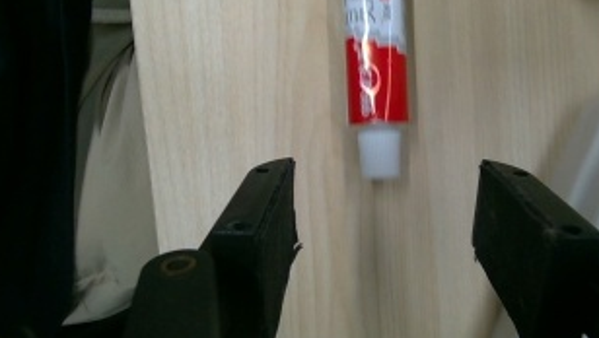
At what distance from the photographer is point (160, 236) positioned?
0.560ft

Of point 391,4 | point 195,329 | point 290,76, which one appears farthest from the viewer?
point 290,76

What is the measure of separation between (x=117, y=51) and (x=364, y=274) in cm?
20.3

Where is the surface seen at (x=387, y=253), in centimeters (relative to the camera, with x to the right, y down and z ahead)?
(3.4, 3.3, 16.2)

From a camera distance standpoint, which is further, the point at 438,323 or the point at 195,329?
the point at 438,323

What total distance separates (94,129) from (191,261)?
0.21 m

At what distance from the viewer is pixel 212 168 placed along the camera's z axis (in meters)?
0.17

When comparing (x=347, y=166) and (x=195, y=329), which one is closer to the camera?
(x=195, y=329)

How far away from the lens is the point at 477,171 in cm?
15.5

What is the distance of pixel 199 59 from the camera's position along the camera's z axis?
163 millimetres

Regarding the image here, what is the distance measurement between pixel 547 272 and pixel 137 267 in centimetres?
24.2

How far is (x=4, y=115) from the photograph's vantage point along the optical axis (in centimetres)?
21.3

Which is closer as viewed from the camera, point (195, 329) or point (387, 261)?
point (195, 329)

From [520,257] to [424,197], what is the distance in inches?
3.27

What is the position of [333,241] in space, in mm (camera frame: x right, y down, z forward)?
(13, 28, 164)

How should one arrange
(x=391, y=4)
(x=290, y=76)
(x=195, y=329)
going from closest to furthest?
(x=195, y=329)
(x=391, y=4)
(x=290, y=76)

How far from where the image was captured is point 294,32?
158mm

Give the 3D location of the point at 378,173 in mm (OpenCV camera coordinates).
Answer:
(27, 2, 143)

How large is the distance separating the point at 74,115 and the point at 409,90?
0.19 meters

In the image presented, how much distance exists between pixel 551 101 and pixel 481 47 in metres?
0.03

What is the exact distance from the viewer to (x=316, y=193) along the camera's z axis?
0.534 ft

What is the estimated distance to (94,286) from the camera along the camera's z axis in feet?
0.92

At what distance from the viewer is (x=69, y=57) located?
0.24m
